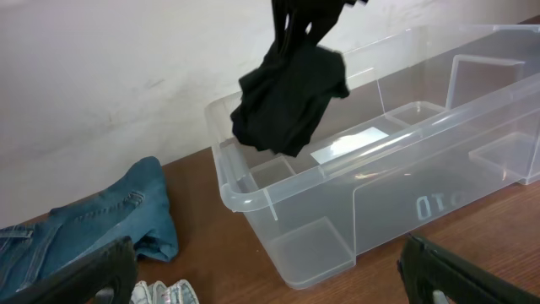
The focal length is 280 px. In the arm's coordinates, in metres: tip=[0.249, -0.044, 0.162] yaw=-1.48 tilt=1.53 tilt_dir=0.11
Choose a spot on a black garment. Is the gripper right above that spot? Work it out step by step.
Black garment: pixel (289, 89)
Going straight down, the gripper lands: below the picture
Gap right in the picture ≈ 0.017 m
Gap up in the picture ≈ 0.199 m
Picture right, in the arm's axes = (cos(yaw), sin(yaw)) = (cos(-1.48), sin(-1.48)) = (0.091, -0.996)
Picture up, in the arm's axes = (-sin(yaw), cos(yaw)) = (0.996, 0.091)
Move = gap right × picture right + gap up × picture up = 0.017 × (0.091, -0.996) + 0.199 × (0.996, 0.091) = (0.200, 0.001) m
New position = tip + move = (0.249, -0.044) + (0.200, 0.001) = (0.449, -0.043) m
Distance to move = √(0.200² + 0.001²) = 0.200 m
Lined up (within 0.02 m)? 0.200 ≥ 0.02, so no
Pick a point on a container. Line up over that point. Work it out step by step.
Container: pixel (424, 143)
Going straight down, the gripper lands: below the picture
Gap right in the picture ≈ 0.120 m
Gap up in the picture ≈ 0.148 m
Picture right, in the arm's axes = (cos(yaw), sin(yaw)) = (cos(-1.48), sin(-1.48)) = (0.091, -0.996)
Picture up, in the arm's axes = (-sin(yaw), cos(yaw)) = (0.996, 0.091)
Move = gap right × picture right + gap up × picture up = 0.120 × (0.091, -0.996) + 0.148 × (0.996, 0.091) = (0.158, -0.106) m
New position = tip + move = (0.249, -0.044) + (0.158, -0.106) = (0.407, -0.150) m
Distance to move = √(0.158² + (-0.106)²) = 0.190 m
Lined up before the move (within 0.02 m)? 0.190 ≥ 0.02, so no
